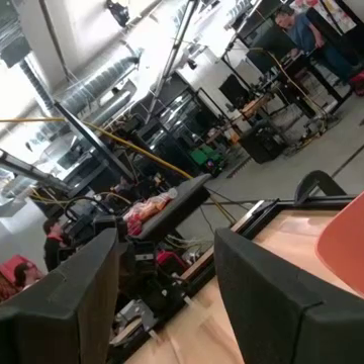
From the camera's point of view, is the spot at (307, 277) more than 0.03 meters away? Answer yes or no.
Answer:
Yes
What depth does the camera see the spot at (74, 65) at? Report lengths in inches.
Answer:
168.5 inches
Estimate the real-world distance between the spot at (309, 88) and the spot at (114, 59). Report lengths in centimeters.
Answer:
263.1 centimeters
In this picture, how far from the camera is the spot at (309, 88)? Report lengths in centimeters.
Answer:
419.9 centimeters
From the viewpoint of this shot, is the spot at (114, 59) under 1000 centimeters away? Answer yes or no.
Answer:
Yes
